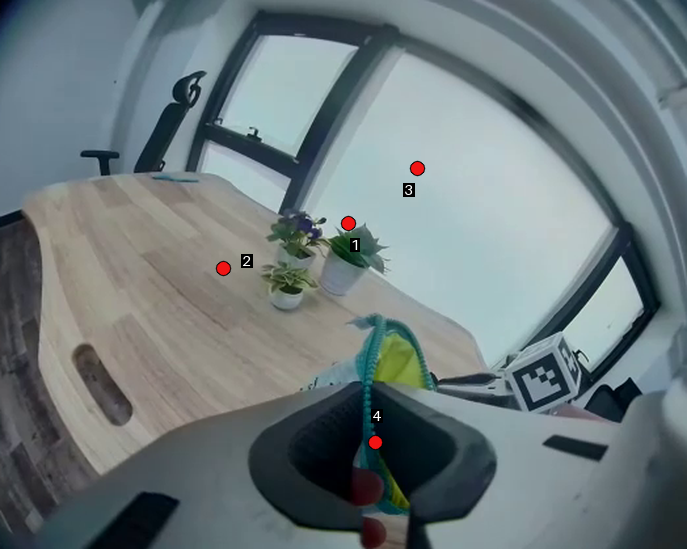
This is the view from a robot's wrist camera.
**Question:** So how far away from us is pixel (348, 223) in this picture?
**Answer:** 1063mm

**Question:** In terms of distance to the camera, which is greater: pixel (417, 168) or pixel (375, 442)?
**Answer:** pixel (417, 168)

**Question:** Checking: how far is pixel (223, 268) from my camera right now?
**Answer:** 365mm

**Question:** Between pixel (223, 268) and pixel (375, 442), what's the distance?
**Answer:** 390mm

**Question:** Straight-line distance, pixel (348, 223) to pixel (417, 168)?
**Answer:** 453mm

